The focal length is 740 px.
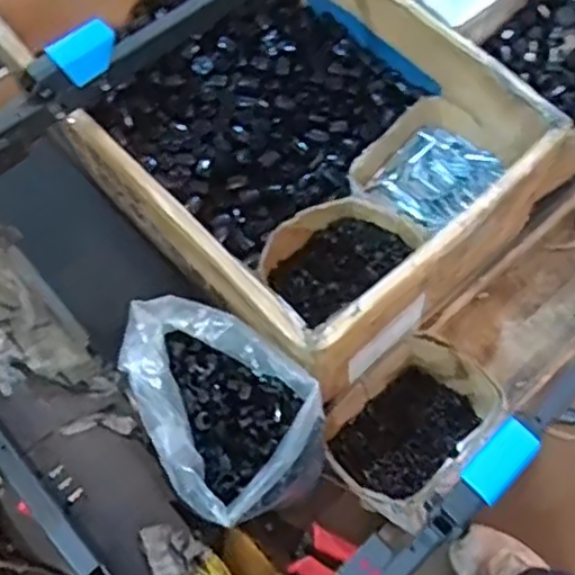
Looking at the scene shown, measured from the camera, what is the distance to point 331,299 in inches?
30.21

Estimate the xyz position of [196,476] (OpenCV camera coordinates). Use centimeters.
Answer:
(-6.7, 14.2, 57.8)

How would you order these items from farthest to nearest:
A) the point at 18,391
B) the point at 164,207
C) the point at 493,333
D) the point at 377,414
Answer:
the point at 493,333 → the point at 377,414 → the point at 164,207 → the point at 18,391

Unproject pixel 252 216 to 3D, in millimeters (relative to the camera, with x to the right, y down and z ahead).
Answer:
(-38, -80, 838)

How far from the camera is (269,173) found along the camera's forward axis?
83.8cm

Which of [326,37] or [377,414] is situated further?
[326,37]

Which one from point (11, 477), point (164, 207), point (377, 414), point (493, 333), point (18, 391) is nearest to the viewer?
point (11, 477)

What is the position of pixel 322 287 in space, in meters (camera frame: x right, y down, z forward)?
(0.038, 0.000, 0.778)

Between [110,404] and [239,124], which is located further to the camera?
[239,124]

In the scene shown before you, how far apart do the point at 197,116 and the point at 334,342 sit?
379 mm

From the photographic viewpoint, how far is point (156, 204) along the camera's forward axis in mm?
665

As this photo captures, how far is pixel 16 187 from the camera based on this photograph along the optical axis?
90.9cm

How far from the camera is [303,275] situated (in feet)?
2.563

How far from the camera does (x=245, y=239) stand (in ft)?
2.609

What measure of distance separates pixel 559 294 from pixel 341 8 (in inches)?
16.89

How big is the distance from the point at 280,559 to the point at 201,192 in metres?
0.387

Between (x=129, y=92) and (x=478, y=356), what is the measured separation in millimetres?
495

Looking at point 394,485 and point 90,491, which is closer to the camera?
point 90,491

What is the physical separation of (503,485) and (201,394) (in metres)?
0.281

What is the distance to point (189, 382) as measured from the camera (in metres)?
0.653

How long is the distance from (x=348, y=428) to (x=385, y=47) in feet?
1.452

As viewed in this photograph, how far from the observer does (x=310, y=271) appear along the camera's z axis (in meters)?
0.781

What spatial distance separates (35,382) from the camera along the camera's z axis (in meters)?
0.592
